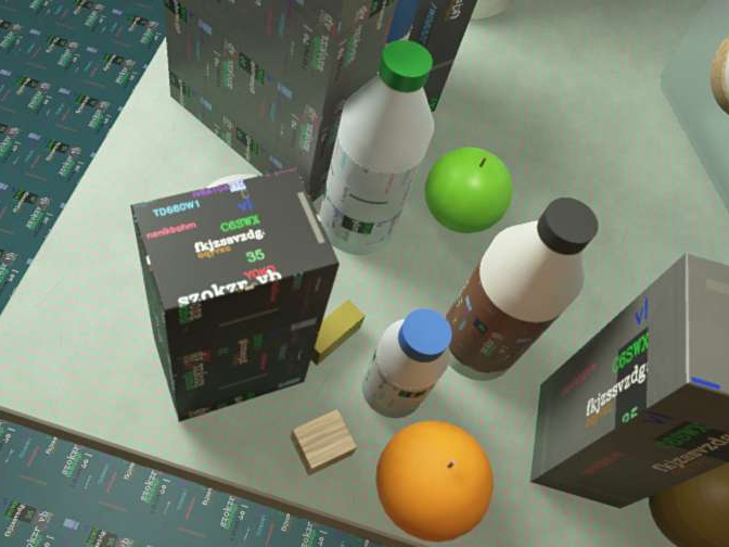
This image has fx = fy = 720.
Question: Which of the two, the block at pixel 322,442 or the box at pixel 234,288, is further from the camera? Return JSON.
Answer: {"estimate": "block"}

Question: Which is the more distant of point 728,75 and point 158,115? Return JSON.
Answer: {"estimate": "point 158,115"}

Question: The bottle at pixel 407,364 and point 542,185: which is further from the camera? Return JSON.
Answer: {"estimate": "point 542,185"}

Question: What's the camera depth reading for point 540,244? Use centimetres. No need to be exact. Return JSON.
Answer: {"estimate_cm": 41}

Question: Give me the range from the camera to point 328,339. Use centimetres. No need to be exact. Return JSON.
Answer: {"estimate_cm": 50}

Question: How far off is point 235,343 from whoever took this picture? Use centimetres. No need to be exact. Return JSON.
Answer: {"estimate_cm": 40}

